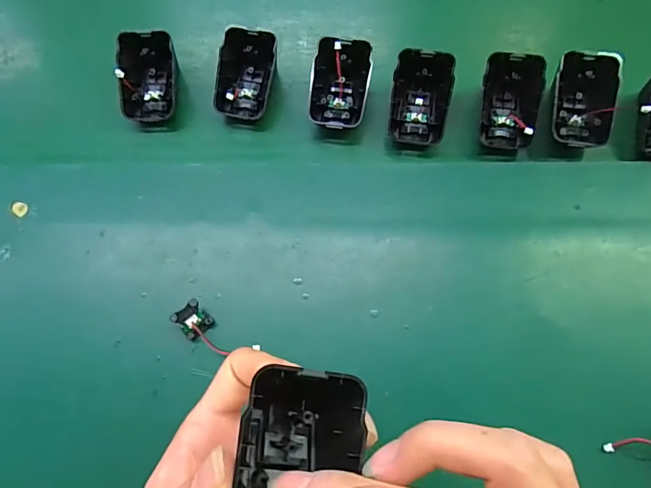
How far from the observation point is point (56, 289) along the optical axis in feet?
1.085

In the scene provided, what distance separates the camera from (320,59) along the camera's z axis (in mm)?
355

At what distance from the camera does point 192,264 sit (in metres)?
0.332

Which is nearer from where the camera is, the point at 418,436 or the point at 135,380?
the point at 418,436

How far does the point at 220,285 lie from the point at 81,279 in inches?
3.94

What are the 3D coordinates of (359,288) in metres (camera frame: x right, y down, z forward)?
(0.024, 0.031, 0.320)

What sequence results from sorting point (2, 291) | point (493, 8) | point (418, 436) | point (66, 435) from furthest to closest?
point (493, 8), point (2, 291), point (66, 435), point (418, 436)

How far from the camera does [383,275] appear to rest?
0.323m

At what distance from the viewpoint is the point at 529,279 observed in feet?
1.075

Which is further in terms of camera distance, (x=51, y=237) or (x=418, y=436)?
(x=51, y=237)

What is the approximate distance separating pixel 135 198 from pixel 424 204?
8.63 inches

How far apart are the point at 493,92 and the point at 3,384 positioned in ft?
1.366

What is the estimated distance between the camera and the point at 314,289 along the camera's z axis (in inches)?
12.71

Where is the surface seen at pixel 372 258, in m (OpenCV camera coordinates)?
(0.033, 0.010, 0.327)

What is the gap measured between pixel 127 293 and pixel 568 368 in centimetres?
30.9

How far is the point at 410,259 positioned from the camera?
0.327 m

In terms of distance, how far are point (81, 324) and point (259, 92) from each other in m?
0.220

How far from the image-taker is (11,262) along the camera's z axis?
1.100 ft

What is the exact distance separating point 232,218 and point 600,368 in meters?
0.276

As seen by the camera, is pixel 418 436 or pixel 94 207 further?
pixel 94 207

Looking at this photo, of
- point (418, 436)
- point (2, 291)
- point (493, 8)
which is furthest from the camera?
point (493, 8)

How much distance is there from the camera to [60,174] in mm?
357

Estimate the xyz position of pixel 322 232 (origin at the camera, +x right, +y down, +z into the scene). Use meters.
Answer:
(-0.002, -0.008, 0.335)
